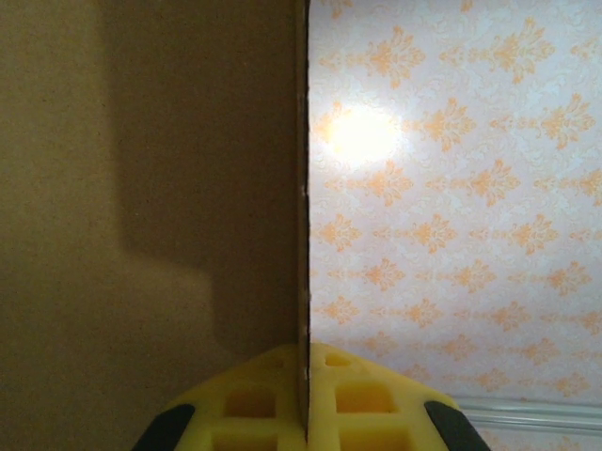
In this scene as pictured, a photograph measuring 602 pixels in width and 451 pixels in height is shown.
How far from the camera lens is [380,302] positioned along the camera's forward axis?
1.801 ft

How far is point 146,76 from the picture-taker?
11.4 cm

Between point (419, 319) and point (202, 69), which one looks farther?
point (419, 319)

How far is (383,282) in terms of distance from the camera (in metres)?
0.529

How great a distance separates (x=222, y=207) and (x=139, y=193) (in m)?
0.029

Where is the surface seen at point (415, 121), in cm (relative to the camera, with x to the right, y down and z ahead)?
(12.3, -11.2, 40.8)

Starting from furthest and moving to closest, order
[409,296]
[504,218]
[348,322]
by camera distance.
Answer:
[348,322], [409,296], [504,218]

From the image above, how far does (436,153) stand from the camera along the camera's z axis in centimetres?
42.5

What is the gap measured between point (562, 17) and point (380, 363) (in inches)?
20.61

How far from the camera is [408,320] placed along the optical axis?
56.2 cm

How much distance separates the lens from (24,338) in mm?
139

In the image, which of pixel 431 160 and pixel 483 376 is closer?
pixel 431 160

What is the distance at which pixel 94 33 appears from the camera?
113 mm

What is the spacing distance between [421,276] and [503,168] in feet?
0.589

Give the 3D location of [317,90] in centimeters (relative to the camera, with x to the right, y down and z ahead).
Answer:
(1.4, -14.5, 40.2)

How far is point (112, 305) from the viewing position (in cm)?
13.0

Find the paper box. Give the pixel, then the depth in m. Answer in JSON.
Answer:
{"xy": [142, 208], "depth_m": 0.122}

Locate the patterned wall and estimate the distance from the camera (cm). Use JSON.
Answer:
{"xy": [451, 188], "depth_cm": 44.4}

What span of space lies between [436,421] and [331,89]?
385 millimetres
